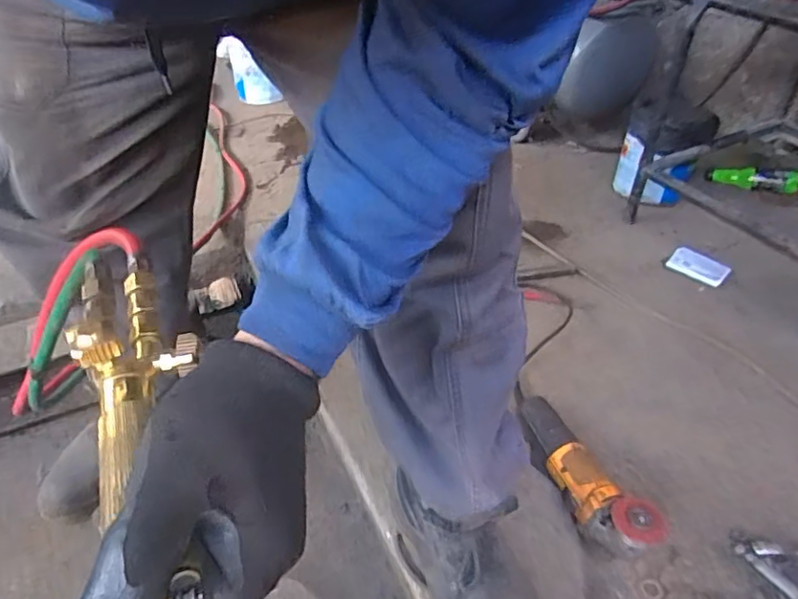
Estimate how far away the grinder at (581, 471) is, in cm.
77.8
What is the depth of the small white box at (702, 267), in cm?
118.8
